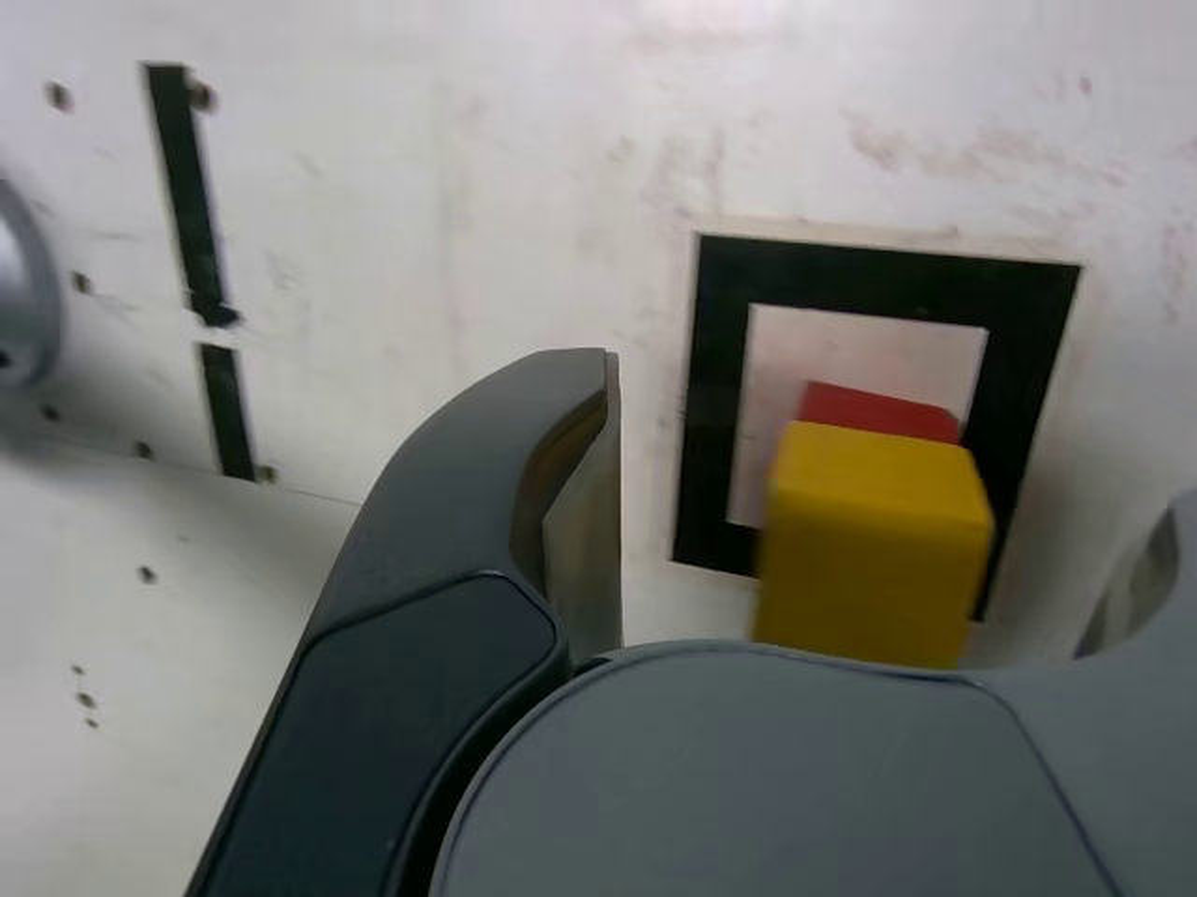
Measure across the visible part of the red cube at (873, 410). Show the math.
Actual size ≈ 4.2 cm
Edges: (801, 400), (959, 424)
Size in the image = sqrt((959 - 801)^2 + (424 - 400)^2) = 160 px
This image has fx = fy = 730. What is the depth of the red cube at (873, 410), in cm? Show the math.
Distance = focal length * actual size / size in the image = 730 * 4.2 / 160 = 19.2 cm
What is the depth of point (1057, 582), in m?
0.205
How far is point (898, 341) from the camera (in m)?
0.196
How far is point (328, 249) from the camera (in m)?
0.243
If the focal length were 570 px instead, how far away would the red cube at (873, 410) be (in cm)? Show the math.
Distance = focal length * actual size / size in the image = 570 * 4.2 / 160 = 15.0 cm
